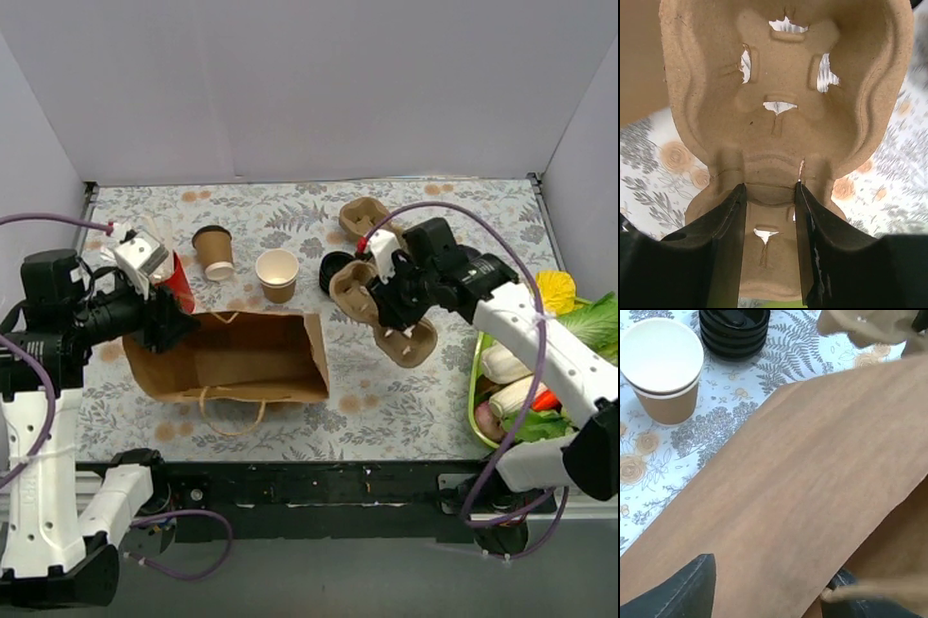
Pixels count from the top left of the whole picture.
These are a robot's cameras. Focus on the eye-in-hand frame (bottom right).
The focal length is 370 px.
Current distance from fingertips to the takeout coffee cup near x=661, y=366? Roughly 311 mm.
